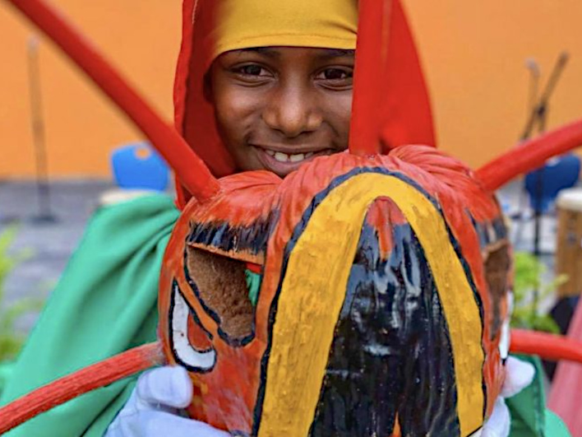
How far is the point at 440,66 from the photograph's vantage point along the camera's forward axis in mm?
6268

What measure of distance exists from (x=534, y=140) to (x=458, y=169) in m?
0.06

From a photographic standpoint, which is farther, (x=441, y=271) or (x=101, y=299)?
(x=101, y=299)

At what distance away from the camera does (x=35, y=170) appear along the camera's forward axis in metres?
7.40

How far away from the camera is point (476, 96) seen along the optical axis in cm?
630

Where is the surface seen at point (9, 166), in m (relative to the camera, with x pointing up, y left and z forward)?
(0.52, 2.81, 7.39)

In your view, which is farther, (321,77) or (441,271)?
(321,77)

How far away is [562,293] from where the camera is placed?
3.10 metres

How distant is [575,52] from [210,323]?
6.09 metres

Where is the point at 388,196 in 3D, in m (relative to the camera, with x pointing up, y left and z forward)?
(0.01, -0.06, 0.47)

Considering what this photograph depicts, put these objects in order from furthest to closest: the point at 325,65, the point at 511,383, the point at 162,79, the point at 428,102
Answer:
1. the point at 162,79
2. the point at 428,102
3. the point at 325,65
4. the point at 511,383

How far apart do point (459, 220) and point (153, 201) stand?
719mm

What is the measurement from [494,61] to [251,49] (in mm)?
5712

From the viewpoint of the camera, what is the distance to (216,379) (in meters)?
0.53

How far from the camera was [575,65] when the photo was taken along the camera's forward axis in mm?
6025

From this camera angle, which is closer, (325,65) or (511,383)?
(511,383)

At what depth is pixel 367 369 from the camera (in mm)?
459

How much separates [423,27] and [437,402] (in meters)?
5.97

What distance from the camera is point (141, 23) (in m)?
5.82

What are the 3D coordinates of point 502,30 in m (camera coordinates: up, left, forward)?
(1.50, -1.70, 5.93)

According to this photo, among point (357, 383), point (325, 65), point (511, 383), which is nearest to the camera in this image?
point (357, 383)

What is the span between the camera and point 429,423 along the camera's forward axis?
0.47 meters

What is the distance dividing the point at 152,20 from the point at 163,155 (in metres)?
5.62
